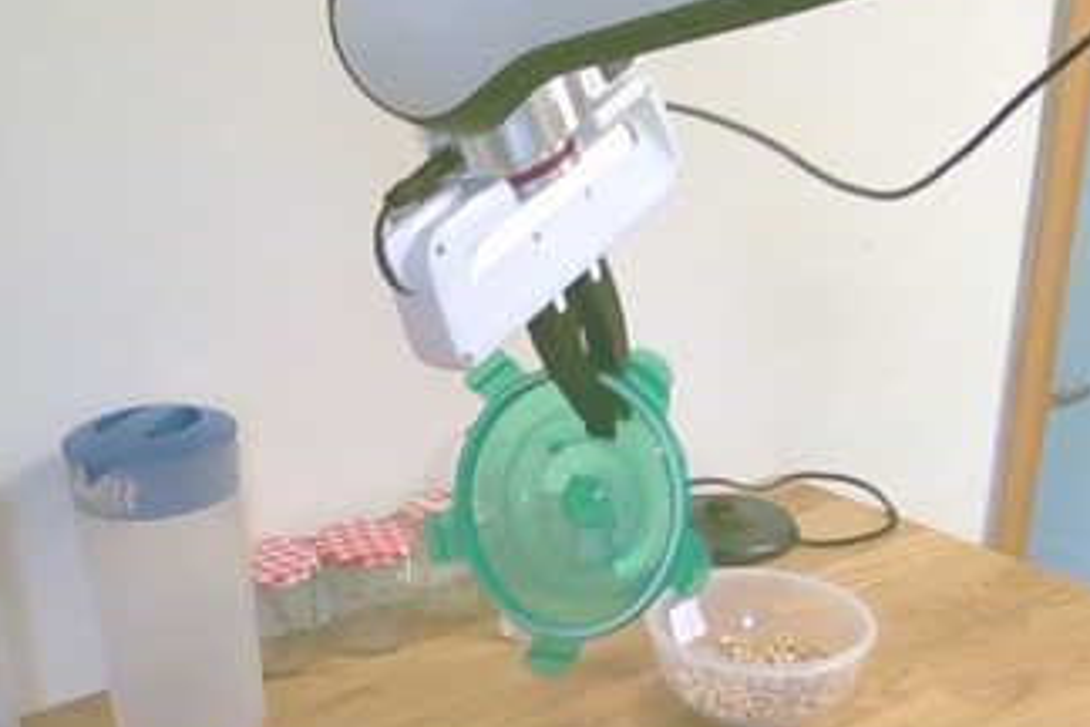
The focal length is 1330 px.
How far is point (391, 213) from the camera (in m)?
0.65
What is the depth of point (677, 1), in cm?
44.6
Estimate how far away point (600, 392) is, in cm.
75.0
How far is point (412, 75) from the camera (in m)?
0.52
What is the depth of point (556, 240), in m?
0.70
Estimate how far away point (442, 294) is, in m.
0.66
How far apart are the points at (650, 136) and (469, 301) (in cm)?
15.6
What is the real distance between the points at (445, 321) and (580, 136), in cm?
12.8
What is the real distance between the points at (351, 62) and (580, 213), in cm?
20.7
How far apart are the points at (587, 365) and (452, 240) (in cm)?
12.7
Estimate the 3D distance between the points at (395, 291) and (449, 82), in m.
0.17
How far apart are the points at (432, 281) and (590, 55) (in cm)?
18.6
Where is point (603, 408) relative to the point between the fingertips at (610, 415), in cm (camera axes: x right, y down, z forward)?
-0.7, -0.2, -2.0
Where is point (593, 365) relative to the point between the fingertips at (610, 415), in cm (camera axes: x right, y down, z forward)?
-1.5, -2.5, -3.3
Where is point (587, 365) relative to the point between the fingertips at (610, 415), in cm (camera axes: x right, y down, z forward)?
-2.0, -2.4, -3.6
